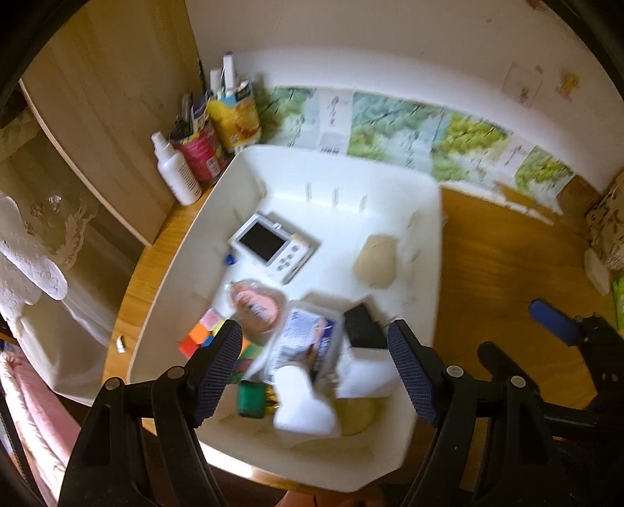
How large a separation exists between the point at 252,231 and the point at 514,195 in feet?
1.571

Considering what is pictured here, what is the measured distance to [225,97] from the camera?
27.5cm

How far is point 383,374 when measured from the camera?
187 millimetres

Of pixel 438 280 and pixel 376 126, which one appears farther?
pixel 376 126

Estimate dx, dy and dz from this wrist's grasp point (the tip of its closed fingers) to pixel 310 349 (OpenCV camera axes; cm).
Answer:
(-0.2, 4.8, 8.1)

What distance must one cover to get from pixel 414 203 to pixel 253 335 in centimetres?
24.4

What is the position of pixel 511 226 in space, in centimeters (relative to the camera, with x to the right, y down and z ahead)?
(33.7, -5.8, 30.1)

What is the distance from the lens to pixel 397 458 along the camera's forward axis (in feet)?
0.399

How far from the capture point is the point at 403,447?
0.124 meters

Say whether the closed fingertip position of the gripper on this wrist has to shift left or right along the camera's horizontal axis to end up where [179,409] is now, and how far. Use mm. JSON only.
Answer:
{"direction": "left", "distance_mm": 40}

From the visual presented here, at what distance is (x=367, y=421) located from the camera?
19.1cm

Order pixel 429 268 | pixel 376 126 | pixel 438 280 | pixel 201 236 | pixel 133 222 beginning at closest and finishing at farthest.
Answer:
pixel 438 280 < pixel 429 268 < pixel 201 236 < pixel 133 222 < pixel 376 126

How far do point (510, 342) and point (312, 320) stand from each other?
0.874 feet

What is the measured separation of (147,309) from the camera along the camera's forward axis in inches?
10.66

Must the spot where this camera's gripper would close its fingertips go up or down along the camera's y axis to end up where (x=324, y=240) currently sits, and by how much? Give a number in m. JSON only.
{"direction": "up", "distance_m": 0.060}

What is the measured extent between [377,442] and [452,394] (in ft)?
0.577

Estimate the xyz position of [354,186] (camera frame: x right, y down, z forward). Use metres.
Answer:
(0.051, -0.091, 0.282)

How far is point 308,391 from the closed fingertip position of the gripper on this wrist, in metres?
0.085

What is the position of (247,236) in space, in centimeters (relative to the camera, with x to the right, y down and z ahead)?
(-7.9, -2.9, 27.9)

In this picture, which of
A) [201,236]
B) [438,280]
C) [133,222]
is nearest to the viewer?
[438,280]

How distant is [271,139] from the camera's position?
40.6 centimetres

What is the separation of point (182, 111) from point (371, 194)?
318mm

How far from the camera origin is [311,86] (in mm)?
323

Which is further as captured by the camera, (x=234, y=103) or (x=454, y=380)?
(x=234, y=103)

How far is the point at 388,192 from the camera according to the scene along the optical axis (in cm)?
27.2

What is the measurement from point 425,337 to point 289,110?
41.7 centimetres

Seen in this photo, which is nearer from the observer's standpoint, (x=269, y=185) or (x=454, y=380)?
(x=454, y=380)
